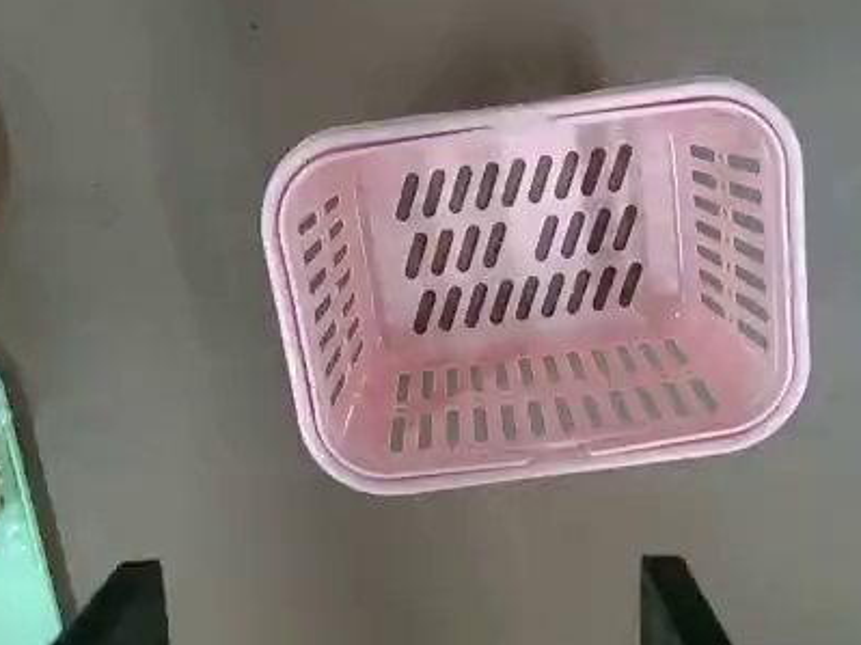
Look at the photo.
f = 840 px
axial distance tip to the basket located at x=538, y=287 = 0.43 m
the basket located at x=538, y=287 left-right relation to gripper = Right
